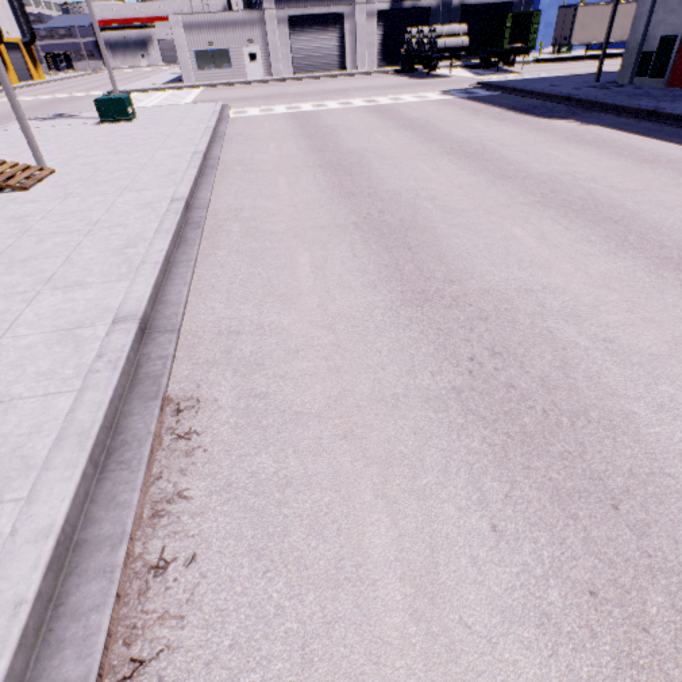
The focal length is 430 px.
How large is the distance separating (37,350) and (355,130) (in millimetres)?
14948

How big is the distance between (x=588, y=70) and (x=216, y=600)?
1567 inches

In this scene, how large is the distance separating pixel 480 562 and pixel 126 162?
14081 millimetres

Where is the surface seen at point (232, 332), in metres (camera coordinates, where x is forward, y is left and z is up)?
(5.39, 1.34, 0.09)

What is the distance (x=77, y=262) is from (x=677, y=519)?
7.96m

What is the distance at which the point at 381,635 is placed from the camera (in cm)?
253

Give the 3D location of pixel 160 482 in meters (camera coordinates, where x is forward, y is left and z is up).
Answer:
(3.55, 1.50, -1.18)

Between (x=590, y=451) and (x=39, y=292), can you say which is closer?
(x=590, y=451)

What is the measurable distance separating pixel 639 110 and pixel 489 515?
18601 millimetres

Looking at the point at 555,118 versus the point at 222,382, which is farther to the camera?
the point at 555,118

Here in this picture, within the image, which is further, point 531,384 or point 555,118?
point 555,118

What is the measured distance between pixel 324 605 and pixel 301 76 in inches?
1751

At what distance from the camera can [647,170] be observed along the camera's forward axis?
33.2 feet

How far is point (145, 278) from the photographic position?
6.15 metres

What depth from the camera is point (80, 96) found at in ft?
125

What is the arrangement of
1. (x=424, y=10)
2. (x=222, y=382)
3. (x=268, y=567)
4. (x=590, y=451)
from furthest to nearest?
1. (x=424, y=10)
2. (x=222, y=382)
3. (x=590, y=451)
4. (x=268, y=567)

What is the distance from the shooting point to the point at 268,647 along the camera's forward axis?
2507 millimetres

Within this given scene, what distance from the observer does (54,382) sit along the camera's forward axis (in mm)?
4319

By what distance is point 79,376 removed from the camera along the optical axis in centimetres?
439

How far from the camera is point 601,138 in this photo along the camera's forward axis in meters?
13.2

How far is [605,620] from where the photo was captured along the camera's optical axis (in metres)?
2.52

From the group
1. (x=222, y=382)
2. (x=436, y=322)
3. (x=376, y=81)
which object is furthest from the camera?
(x=376, y=81)

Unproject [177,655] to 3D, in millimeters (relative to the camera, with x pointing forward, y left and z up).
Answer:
(2500, 965, -1862)
